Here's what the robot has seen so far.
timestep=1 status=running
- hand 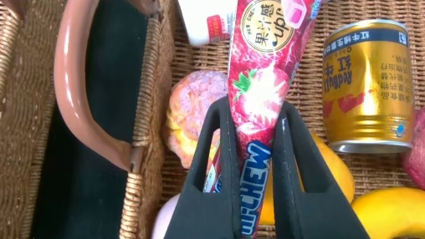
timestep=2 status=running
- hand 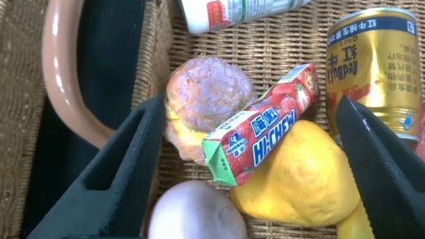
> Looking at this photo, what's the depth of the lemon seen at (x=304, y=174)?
16.1cm
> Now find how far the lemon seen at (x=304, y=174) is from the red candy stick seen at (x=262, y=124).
4.1cm
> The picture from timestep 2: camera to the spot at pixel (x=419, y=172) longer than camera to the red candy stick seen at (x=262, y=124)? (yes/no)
No
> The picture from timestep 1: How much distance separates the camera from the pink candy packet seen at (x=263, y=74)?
10.1cm
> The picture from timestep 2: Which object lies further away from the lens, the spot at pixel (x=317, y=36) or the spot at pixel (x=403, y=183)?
The spot at pixel (x=317, y=36)
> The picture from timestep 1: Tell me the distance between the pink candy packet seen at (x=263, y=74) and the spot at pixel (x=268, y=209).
11.5cm
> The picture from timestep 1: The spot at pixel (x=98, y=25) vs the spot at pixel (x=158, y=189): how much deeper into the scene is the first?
5.8cm
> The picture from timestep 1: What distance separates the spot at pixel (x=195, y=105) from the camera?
18.4cm
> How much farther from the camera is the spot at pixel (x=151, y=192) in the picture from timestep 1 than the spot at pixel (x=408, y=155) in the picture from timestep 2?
10.3cm
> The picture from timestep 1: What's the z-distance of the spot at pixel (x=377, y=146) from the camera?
18.5cm
